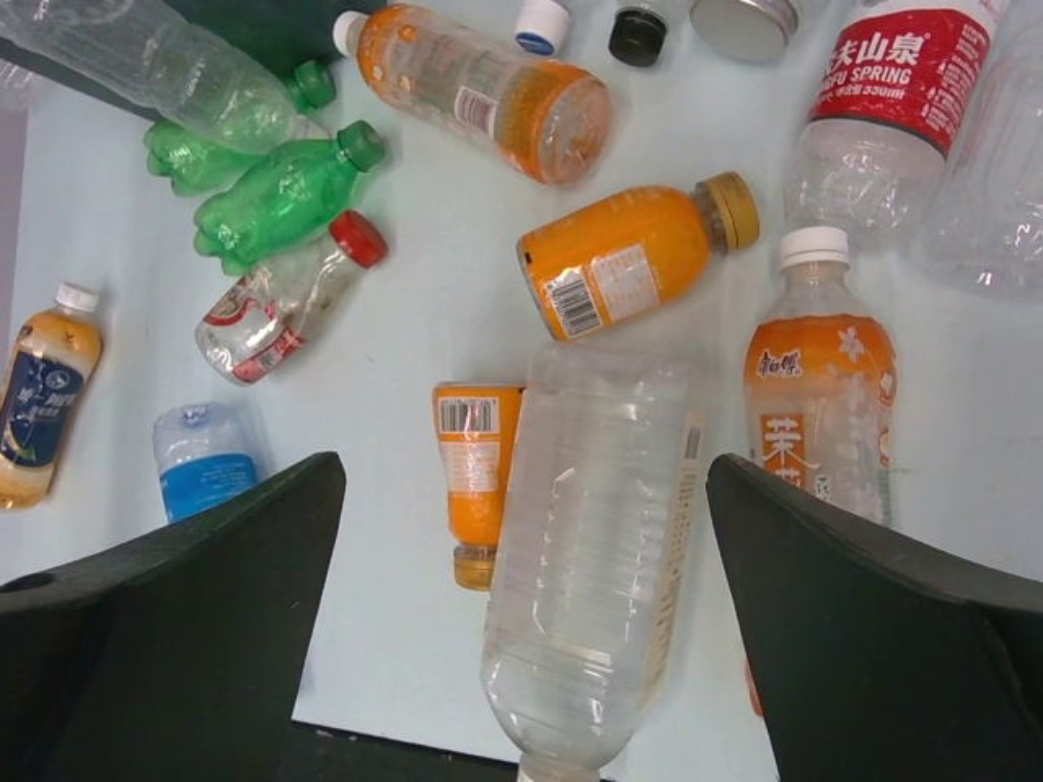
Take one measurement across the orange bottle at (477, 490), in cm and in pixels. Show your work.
True size ≈ 11.6 cm
Edges: (477, 385), (477, 590)
Size in pixels = 590 - 385 = 205 px
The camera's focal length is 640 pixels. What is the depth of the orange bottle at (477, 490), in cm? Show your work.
Distance from the camera = focal length × true size / size in pixels = 640 × 11.6 / 205 = 36.2 cm
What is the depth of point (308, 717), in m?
0.448
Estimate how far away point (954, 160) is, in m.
0.283
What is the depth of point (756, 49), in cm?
33.3
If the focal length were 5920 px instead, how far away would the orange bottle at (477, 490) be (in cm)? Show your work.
Distance from the camera = focal length × true size / size in pixels = 5920 × 11.6 / 205 = 335.0 cm
